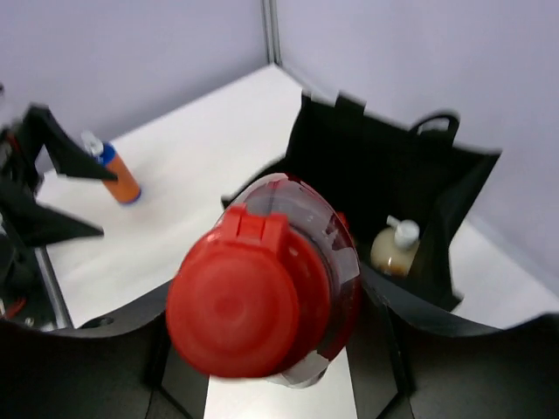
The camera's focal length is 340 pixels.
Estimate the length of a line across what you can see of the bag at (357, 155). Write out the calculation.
True size ≈ 23.1 cm
Edge pixels: (297, 117), (461, 221)
Size in pixels = √((461 − 297)² + (221 − 117)²) = 194 px
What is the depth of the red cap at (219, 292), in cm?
7.0
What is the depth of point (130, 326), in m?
0.068
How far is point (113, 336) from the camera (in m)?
0.057
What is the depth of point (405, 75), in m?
0.616
